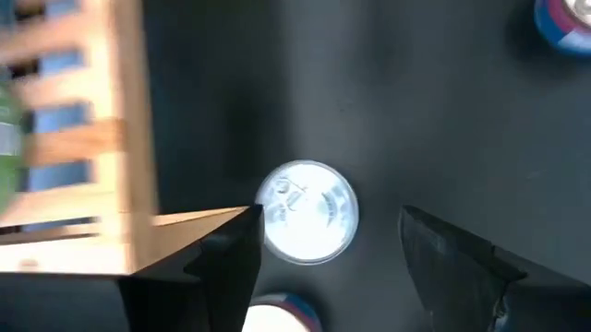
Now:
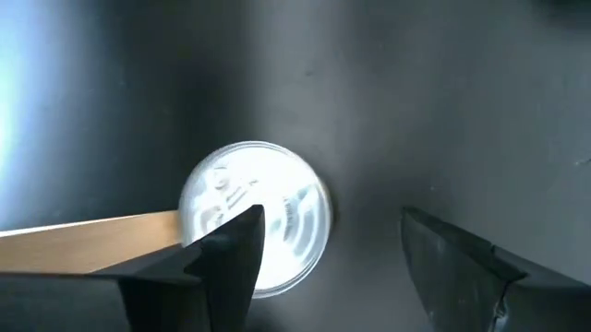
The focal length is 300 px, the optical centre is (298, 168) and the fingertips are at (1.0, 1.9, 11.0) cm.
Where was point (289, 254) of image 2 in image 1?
[330, 235]
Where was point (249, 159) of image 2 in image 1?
[303, 172]
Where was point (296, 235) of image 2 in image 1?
[335, 224]
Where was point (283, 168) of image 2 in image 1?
[326, 178]
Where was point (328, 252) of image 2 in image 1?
[356, 238]
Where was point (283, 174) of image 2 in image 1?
[325, 182]
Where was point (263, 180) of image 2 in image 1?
[311, 187]
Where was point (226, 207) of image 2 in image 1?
[286, 205]
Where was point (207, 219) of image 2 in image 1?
[273, 213]
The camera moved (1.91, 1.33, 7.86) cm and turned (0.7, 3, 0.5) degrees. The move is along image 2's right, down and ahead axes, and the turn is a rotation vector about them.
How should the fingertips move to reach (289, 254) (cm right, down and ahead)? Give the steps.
Match in image 1: (330, 235)
Lens distortion: small
Without the rotation = (330, 235) rotated by (-0.7, -3, -0.5) degrees = (315, 238)
Disparity in x = 315 − 289 = 26 px
Pixels from centre = 315 − 298 = 17 px
Depth = (focal length × move right − pixels from centre × move ahead) ÷ disparity = (300 × 1.91 − 17 × 7.86) ÷ 26 = (573 − 133.62) ÷ 26 = 439.38 ÷ 26 = 16.9 cm
Right of the camera = (x − centre x) × depth ÷ focal length = (289 − 298) × 16.9 ÷ 300 = -0.5 cm
Down from the camera = (y − centre y) × depth ÷ focal length = (254 − 168) × 16.9 ÷ 300 = 4.8 cm
Offset = (right, down, depth) − fingertips = (-0.5, 4.8, 16.9) − (1.0, 1.9, 11.0) = (-1.5, 2.9, 5.9) cm
Would closing now pinch that exact spot? no
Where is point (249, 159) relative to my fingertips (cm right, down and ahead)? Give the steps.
Match in image 1: (303, 172)
Lens distortion: small
Without the rotation = (303, 172) rotated by (-0.7, -3, -0.5) degrees = (287, 176)
Disparity in x = 287 − 249 = 38 px
Pixels from centre = 287 − 298 = -11 px
Depth = (focal length × move right − pixels from centre × move ahead) ÷ disparity = (300 × 1.91 − (-11) × 7.86) ÷ 38 = (573 − (-86.46)) ÷ 38 = 659.46 ÷ 38 = 17.4 cm
Right of the camera = (x − centre x) × depth ÷ focal length = (249 − 298) × 17.4 ÷ 300 = -2.8 cm
Down from the camera = (y − centre y) × depth ÷ focal length = (159 − 168) × 17.4 ÷ 300 = -0.5 cm
Offset = (right, down, depth) − fingertips = (-2.8, -0.5, 17.4) − (1.0, 1.9, 11.0) = (-3.8, -2.4, 6.4) cm
Would closing now pinch that exact spot? no
